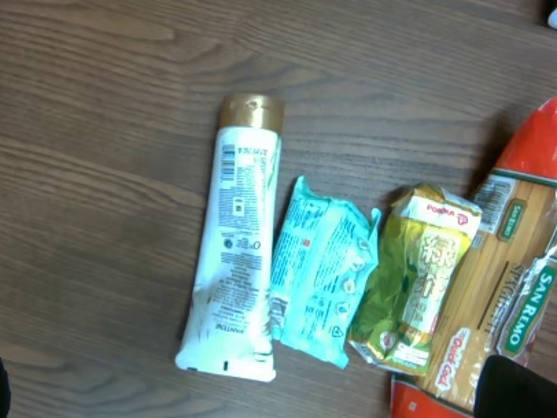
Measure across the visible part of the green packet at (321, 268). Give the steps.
Actual size ≈ 12.0 cm
Endpoints: (297, 348), (343, 200)
Apparent size = √((343 − 297)² + (348 − 200)²) = 155 px
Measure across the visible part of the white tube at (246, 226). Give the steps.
Actual size ≈ 20.9 cm
Endpoints: (224, 375), (266, 97)
Apparent size = √((266 − 224)² + (375 − 97)²) = 281 px
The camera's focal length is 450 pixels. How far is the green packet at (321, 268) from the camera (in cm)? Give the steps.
Depth = focal length × actual size ÷ apparent size = 450 × 12.0 ÷ 155 = 34.8 cm
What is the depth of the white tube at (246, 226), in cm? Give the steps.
Depth = focal length × actual size ÷ apparent size = 450 × 20.9 ÷ 281 = 33.5 cm
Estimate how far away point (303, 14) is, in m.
0.36
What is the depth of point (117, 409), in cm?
36.6
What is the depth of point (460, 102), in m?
0.37
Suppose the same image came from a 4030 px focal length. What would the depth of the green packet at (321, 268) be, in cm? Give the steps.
Depth = focal length × actual size ÷ apparent size = 4030 × 12.0 ÷ 155 = 312.0 cm
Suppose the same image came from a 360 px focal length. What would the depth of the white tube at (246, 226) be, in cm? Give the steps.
Depth = focal length × actual size ÷ apparent size = 360 × 20.9 ÷ 281 = 26.8 cm
